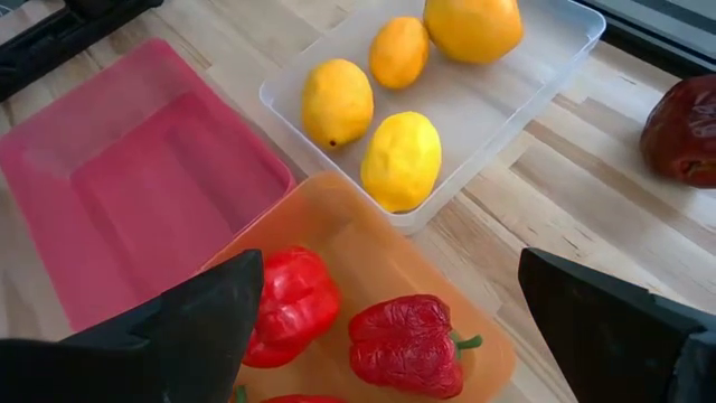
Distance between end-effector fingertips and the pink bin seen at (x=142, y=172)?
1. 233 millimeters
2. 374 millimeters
2
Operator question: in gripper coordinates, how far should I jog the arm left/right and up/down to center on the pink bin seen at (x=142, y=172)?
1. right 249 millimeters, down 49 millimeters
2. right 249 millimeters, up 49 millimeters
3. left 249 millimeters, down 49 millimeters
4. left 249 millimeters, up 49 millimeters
3
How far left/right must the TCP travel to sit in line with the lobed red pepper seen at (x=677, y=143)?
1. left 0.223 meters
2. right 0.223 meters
2
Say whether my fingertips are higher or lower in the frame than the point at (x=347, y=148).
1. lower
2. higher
1
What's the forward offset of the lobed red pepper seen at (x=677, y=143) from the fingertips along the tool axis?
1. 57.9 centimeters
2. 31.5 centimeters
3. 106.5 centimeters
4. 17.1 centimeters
4
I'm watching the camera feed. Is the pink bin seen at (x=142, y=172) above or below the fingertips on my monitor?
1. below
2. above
2
